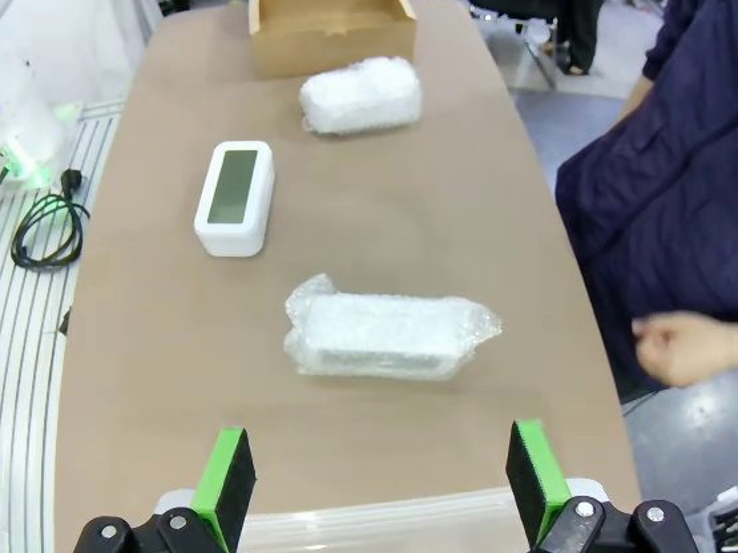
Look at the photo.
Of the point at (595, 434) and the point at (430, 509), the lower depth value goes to the point at (430, 509).
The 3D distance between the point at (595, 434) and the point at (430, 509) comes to 222 mm.
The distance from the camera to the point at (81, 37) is 1526 mm.
